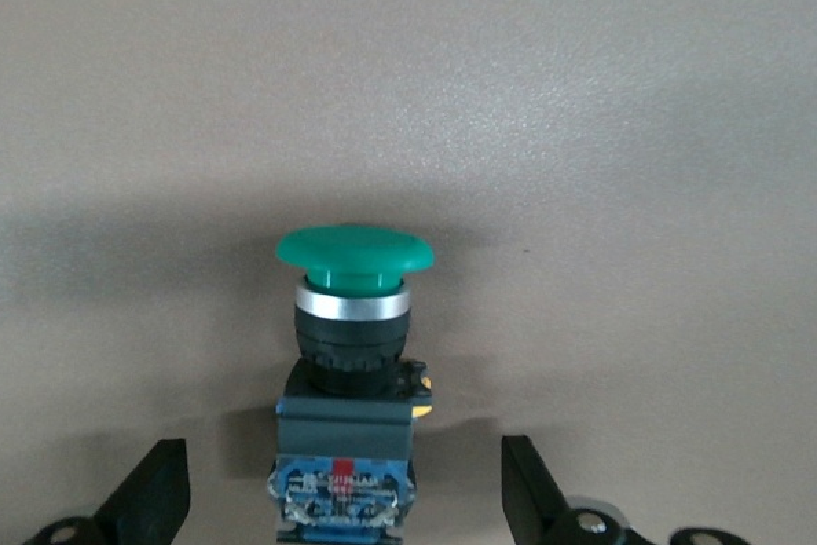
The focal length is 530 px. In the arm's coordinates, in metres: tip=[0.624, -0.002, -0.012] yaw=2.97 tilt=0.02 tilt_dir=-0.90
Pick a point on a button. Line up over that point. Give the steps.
Button: at (350, 375)
Where the gripper would land: (344, 446)
Error right in the image ≈ 0.004 m
Error up in the image ≈ 0.032 m
Image right, in the arm's axes = (cos(yaw), sin(yaw)) = (cos(2.97), sin(2.97)) = (-0.985, 0.171)
Image up, in the arm's axes = (-sin(yaw), cos(yaw)) = (-0.171, -0.985)
Move = error right × image right + error up × image up = 0.004 × (-0.985, 0.171) + 0.032 × (-0.171, -0.985) = (-0.009, -0.031) m
Goal = tip + move = (0.624, -0.002) + (-0.009, -0.031) = (0.615, -0.033) m
Distance to move = √((-0.009)² + (-0.031)²) = 0.032 m
Lined up to begin with (within 0.02 m)? 0.032 ≥ 0.02, so no
